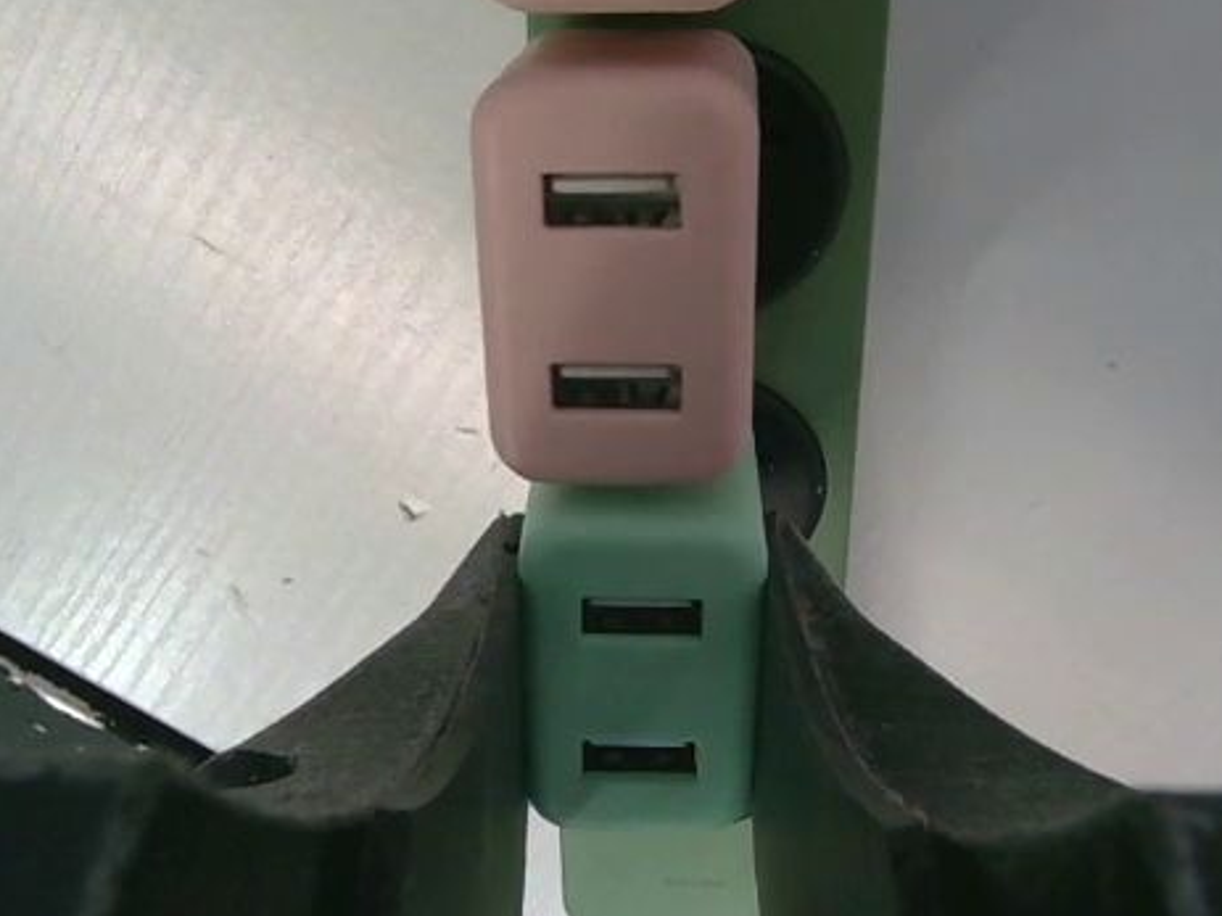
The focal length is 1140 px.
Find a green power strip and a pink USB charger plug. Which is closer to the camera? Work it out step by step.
Green power strip: at (661, 883), depth ≈ 19.7 cm
Pink USB charger plug: at (613, 125), depth ≈ 9.9 cm
Compare the depths: 9.9 < 19.7
Closer: pink USB charger plug
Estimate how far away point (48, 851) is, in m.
0.033
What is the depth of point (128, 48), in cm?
17.0
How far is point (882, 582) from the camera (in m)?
0.206
